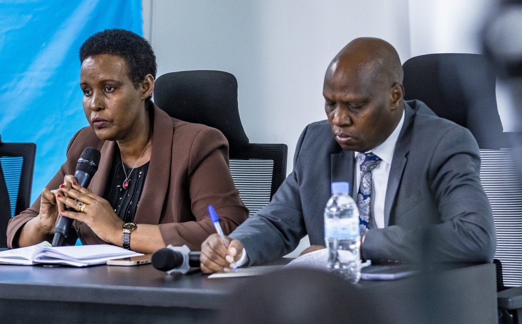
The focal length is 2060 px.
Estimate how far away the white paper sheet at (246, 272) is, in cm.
433.3
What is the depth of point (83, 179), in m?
4.765
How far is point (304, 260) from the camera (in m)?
4.316
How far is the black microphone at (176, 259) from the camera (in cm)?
431.8
